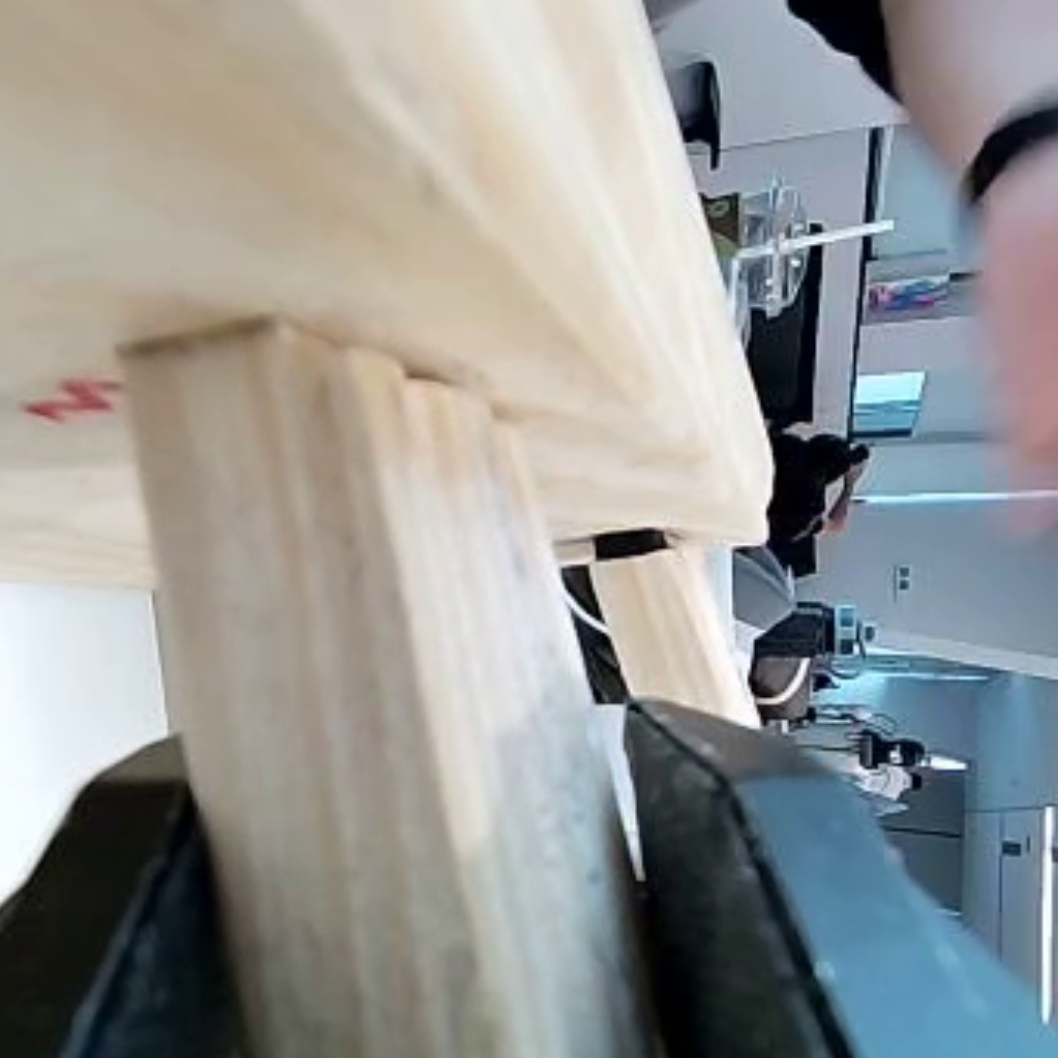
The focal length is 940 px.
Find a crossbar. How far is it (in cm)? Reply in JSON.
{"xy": [401, 895], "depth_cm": 6.3}
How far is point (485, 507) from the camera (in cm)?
7.6
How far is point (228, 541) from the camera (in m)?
0.07
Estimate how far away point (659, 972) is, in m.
0.08
